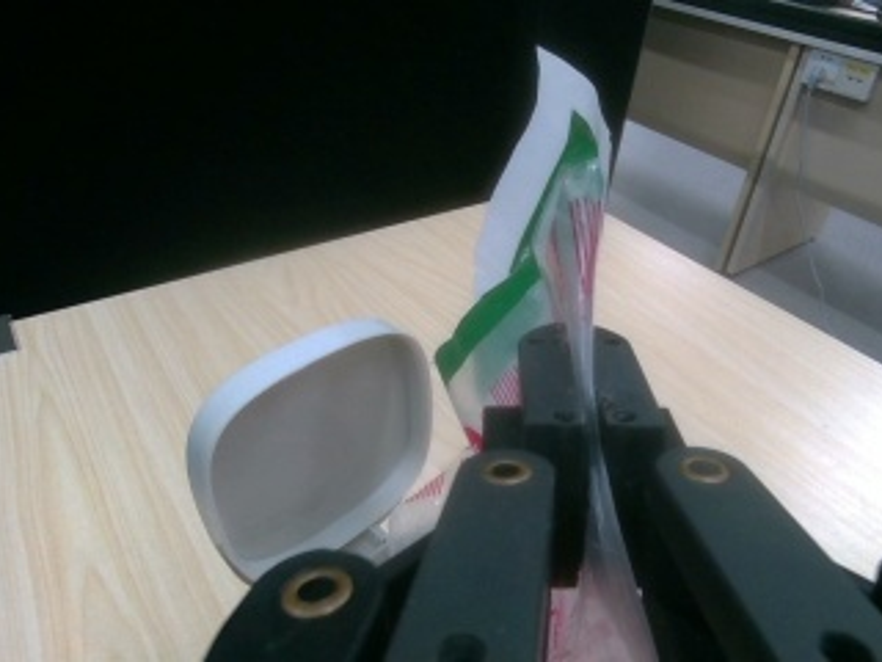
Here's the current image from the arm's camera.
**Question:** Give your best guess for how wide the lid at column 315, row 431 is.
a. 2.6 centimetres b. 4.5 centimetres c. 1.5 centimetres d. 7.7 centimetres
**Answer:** d. 7.7 centimetres

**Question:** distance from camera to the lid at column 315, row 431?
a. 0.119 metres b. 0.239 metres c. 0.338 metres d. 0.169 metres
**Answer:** d. 0.169 metres

